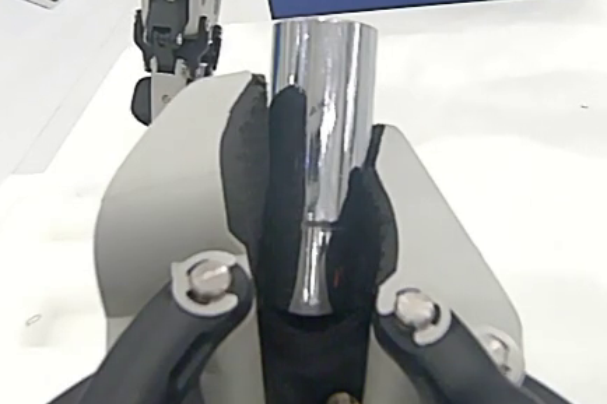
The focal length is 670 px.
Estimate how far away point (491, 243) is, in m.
0.467
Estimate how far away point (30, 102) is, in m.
1.988
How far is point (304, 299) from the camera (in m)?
0.116
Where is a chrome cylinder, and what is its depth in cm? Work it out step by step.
Location: (325, 59)
Edges: (313, 313), (326, 20)
Size in the image = √((326 - 313)² + (313 - 20)²) = 293 px
Actual size ≈ 5.5 cm
Depth = focal length × actual size / size in the image = 670 × 5.5 / 293 = 12.6 cm
